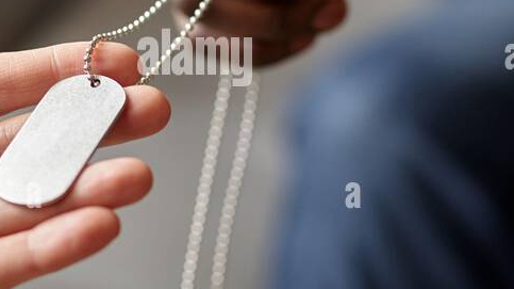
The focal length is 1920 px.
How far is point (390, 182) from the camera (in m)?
0.808
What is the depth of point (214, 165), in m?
0.870
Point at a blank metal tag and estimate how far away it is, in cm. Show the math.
Position in the image: (56, 141)
Endpoints: (5, 198), (111, 79)
Apparent size = √((111 - 5)² + (198 - 79)²) = 159 px
Physical size ≈ 4.8 cm
Depth = focal length · physical size / apparent size = 1920 · 4.8 / 159 = 58.0 cm
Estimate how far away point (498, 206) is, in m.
0.827
